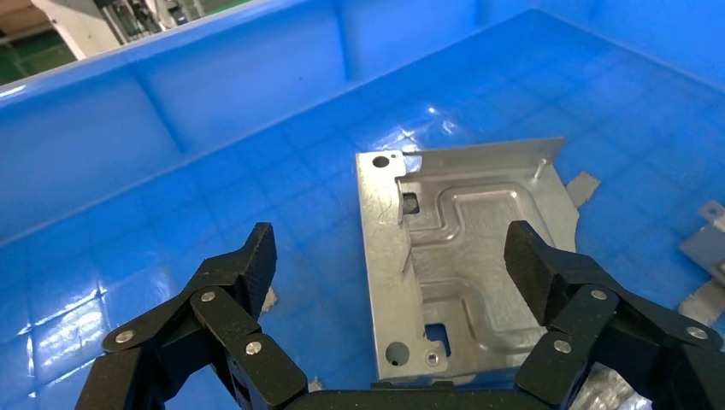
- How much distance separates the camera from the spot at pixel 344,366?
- 20.9 centimeters
